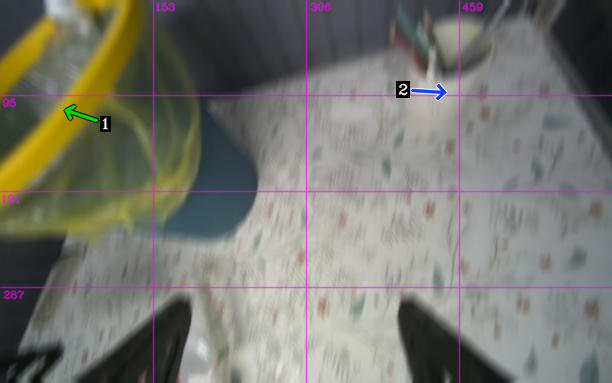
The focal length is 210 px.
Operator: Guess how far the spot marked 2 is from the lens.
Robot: Approximately 0.278 metres.
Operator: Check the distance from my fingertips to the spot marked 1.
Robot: Estimated at 0.196 metres.
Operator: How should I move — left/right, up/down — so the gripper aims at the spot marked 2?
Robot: The move is 0.198 metres right and 0.065 metres up.
